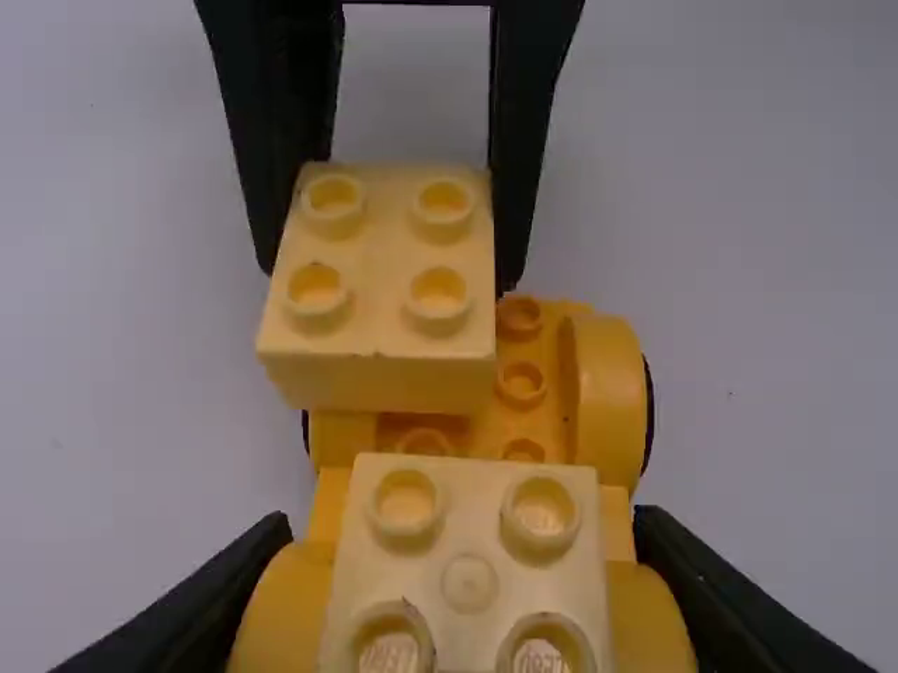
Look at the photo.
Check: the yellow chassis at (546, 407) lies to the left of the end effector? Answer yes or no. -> No.
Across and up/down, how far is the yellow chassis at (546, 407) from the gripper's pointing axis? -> 0.014 m right / 0.020 m up.
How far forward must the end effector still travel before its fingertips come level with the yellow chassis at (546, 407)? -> Roughly 0.011 m.
